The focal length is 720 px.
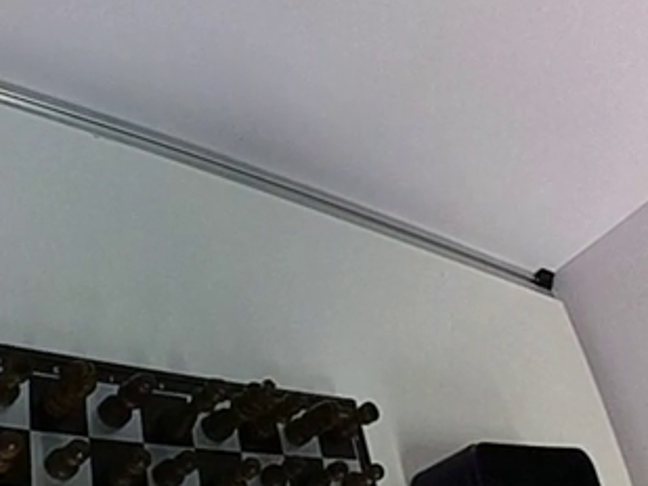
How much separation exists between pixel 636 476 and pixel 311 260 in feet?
1.641

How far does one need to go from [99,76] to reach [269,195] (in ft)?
0.565

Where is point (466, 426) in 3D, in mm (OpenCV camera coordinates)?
(124, 153, 587)

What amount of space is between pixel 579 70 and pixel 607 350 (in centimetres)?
37.7

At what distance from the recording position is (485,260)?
84.8 cm

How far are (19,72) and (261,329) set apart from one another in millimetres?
264

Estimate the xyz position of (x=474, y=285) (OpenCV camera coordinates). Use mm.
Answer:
(160, 44, 746)

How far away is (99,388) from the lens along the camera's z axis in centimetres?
35.7

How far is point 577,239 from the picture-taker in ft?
2.913

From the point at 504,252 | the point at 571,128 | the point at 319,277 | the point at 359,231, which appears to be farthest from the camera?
the point at 504,252

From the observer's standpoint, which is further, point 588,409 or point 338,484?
point 588,409

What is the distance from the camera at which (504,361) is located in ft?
2.280

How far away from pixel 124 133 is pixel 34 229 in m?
0.156

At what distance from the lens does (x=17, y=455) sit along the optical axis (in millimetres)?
302

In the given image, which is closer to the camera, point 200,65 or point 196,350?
point 196,350

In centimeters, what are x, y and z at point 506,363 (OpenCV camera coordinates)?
(18.5, 11.8, 69.5)

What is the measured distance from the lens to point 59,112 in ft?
1.679

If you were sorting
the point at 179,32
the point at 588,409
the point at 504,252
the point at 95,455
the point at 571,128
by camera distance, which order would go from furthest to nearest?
1. the point at 504,252
2. the point at 588,409
3. the point at 571,128
4. the point at 179,32
5. the point at 95,455

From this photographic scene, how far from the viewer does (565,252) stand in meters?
0.906

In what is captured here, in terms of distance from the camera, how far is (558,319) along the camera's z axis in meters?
0.851

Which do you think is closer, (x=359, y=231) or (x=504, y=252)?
(x=359, y=231)

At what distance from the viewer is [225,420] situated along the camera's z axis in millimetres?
384

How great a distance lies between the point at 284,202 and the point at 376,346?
14.5 centimetres
